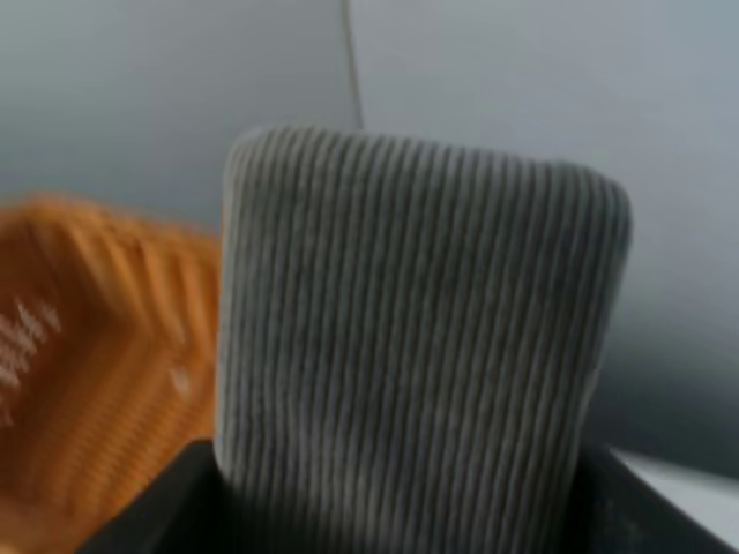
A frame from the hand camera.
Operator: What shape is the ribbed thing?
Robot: It looks roughly rectangular with rounded top corners, narrowing a little towards the bottom.
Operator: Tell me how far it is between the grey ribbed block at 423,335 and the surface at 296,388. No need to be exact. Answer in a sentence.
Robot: The estimated distance from the surface at 296,388 to the grey ribbed block at 423,335 is 18 mm.
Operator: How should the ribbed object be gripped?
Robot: Gently, by its two opposite sides.
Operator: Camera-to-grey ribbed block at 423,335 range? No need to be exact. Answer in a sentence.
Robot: In this image, the depth of the grey ribbed block at 423,335 is roughly 87 mm.
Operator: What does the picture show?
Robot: A grey ribbed object fills the middle of a blurry close-up, with an orange basket-like container to the left and a pale grey surface behind.
